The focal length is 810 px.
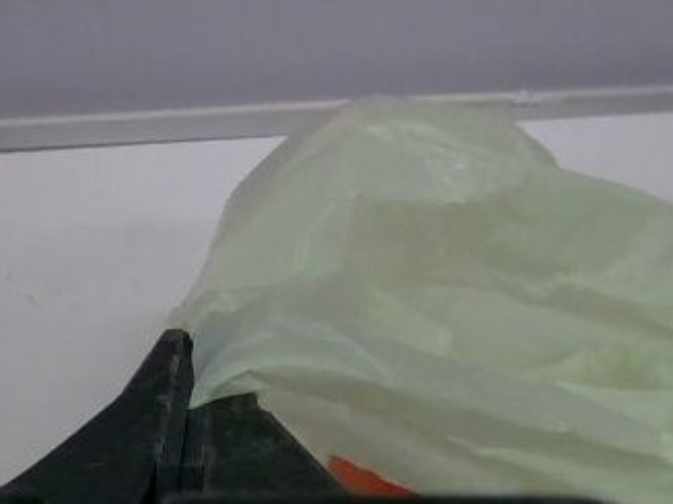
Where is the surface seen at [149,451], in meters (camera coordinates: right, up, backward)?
(-0.021, -0.022, -0.088)

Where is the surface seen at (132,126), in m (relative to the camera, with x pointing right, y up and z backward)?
(-0.169, 0.104, -0.654)

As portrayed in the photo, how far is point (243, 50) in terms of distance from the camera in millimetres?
628

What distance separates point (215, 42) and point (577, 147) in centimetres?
30.3

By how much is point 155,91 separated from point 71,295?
7.53 inches

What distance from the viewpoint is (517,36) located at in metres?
0.659

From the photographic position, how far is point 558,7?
640 millimetres

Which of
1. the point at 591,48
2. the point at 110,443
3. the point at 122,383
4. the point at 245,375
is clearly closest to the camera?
the point at 110,443

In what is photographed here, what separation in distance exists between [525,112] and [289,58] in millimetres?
206

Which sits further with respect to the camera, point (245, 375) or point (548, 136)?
point (548, 136)

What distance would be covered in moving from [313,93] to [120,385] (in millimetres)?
297

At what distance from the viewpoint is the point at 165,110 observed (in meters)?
0.665

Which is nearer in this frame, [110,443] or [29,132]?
[110,443]

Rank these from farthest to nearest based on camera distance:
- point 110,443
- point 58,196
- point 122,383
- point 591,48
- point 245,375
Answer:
point 591,48 > point 58,196 > point 122,383 > point 245,375 > point 110,443

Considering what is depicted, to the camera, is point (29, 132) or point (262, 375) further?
point (29, 132)

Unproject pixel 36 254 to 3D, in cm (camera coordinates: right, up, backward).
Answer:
(-22.2, -0.2, -57.4)

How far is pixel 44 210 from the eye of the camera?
59.4 centimetres

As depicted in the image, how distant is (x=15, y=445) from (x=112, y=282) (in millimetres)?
133

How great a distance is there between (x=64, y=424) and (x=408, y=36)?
0.388 metres

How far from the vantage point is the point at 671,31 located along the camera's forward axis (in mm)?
681

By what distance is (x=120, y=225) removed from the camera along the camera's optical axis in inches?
23.42

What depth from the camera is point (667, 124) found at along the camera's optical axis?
70.2 centimetres

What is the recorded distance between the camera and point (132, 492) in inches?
2.99
